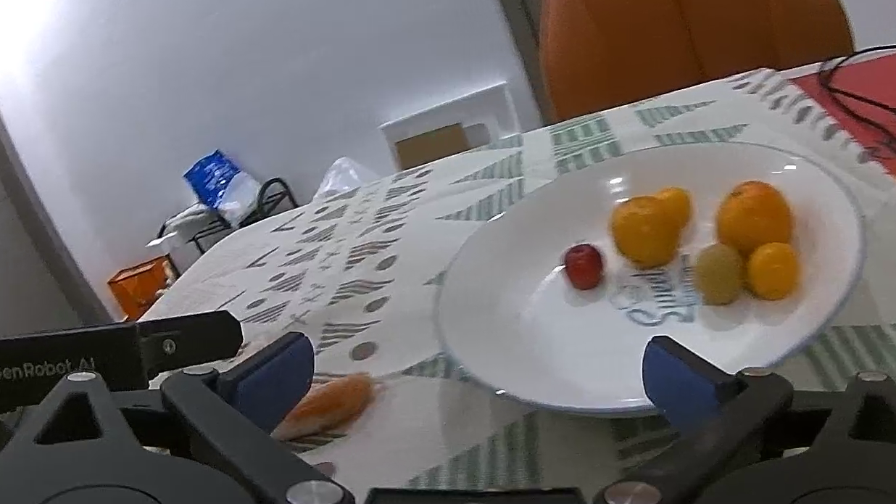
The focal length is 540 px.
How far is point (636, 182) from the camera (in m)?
0.318
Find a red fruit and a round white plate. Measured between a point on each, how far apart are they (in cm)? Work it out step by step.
Red fruit: at (582, 259), depth ≈ 27.9 cm
Round white plate: at (533, 338), depth ≈ 26.0 cm
Difference across the image ≈ 4.6 cm
Depth difference = 27.9 − 26.0 = 1.9 cm
Straight-line distance = √(difference across the image² + depth difference²) = √(4.6² + 1.9²) = 5.0 cm
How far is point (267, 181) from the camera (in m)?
1.992
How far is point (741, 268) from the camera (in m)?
0.219
